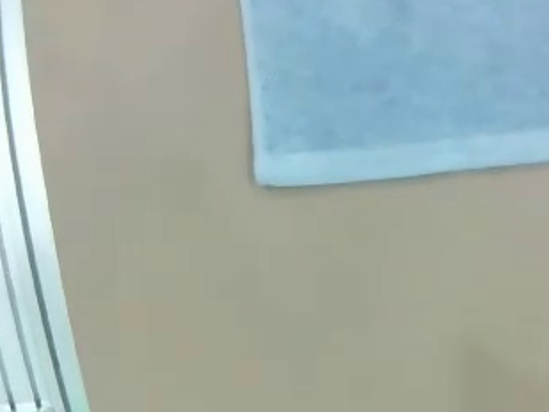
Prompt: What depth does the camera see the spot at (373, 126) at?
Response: 346 mm.

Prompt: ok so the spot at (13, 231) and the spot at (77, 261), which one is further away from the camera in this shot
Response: The spot at (13, 231).

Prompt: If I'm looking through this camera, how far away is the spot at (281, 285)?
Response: 359 mm.

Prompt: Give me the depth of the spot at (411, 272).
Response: 346 mm.

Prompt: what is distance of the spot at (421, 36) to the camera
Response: 340 mm.

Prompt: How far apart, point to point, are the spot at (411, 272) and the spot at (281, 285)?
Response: 73 mm.

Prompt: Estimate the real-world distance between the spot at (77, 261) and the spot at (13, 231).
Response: 197 mm.

